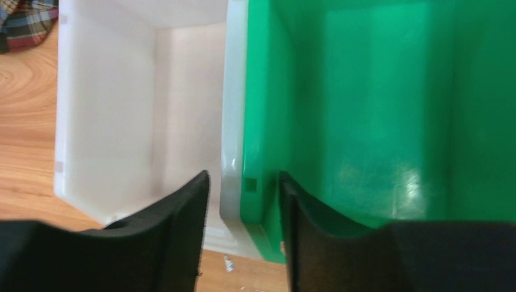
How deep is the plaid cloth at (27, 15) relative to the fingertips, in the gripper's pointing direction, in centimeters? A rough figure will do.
18 cm from the fingertips.
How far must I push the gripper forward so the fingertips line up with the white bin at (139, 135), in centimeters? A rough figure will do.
6 cm from the fingertips.
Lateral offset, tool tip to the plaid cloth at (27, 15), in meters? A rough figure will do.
0.22 m to the left to line up with the plaid cloth at (27, 15).
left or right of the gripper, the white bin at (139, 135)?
Left, no doubt.
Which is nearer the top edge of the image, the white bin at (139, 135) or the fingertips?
The white bin at (139, 135) is closer to the top edge than the fingertips.
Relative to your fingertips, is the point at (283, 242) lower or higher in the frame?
The point at (283, 242) is lower in the frame.
